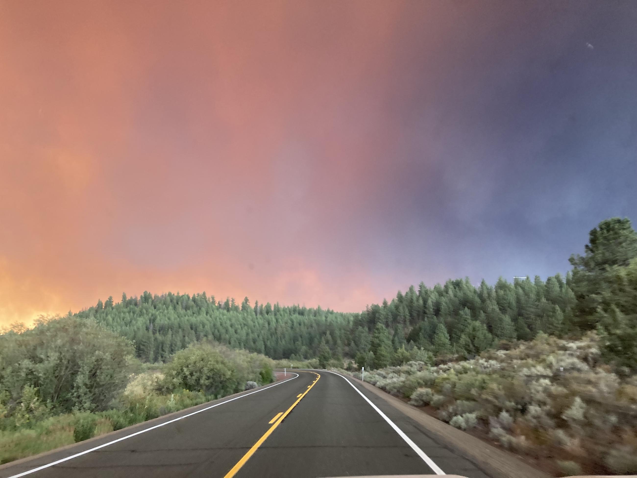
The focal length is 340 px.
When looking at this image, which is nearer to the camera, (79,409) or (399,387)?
(79,409)

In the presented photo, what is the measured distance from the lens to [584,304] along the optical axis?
28.8 m

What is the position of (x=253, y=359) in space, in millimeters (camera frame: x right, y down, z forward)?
(-8052, 14931, 42844)

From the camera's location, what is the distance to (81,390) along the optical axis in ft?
40.8

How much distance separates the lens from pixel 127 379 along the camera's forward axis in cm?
1409

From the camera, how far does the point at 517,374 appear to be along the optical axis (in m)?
11.0

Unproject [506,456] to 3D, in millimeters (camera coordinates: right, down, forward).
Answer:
(3529, 4091, 6488)

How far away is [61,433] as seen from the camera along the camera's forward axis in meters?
8.85

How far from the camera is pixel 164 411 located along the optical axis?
1435 centimetres

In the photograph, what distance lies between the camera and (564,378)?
9555 mm

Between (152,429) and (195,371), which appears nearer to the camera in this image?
(152,429)

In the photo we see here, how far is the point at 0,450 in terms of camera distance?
7137 mm

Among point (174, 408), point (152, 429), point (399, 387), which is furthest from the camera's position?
point (399, 387)

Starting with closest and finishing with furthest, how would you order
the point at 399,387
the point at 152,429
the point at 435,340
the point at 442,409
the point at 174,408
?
1. the point at 152,429
2. the point at 442,409
3. the point at 174,408
4. the point at 399,387
5. the point at 435,340

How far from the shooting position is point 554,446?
21.1ft

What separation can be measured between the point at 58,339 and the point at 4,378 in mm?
1770

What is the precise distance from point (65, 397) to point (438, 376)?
1542cm

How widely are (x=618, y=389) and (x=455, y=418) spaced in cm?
419

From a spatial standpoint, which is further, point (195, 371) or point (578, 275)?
point (578, 275)

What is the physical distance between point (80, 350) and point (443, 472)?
13307 millimetres

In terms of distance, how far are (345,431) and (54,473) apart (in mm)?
6239

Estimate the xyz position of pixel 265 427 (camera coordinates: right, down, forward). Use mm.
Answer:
(-1499, 5364, 9836)

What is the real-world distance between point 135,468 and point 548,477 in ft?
22.3
